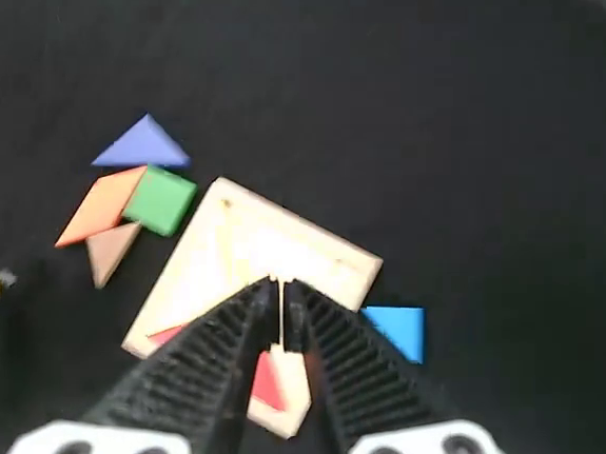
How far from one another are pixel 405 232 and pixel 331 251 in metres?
0.051

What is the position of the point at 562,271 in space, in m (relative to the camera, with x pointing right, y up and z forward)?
(0.168, -0.029, 0.310)

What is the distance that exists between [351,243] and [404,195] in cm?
4.9

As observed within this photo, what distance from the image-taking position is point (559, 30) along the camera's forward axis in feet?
1.102

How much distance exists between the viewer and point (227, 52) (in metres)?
0.341

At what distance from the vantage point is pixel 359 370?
0.314 ft

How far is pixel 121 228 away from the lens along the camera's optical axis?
31.4 centimetres

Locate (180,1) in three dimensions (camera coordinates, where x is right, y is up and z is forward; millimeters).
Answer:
(-89, 164, 348)

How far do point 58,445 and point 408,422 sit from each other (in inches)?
2.22

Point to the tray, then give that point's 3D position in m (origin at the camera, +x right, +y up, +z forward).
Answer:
[332, 255], at (0.019, -0.019, 0.312)

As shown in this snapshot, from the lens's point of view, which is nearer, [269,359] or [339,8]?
[269,359]

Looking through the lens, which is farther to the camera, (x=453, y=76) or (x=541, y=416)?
(x=453, y=76)

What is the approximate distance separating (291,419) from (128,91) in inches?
9.74

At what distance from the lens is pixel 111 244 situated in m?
0.313

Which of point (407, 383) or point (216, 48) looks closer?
point (407, 383)

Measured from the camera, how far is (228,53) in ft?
1.119

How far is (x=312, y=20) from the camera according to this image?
343mm

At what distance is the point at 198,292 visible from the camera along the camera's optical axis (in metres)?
0.312
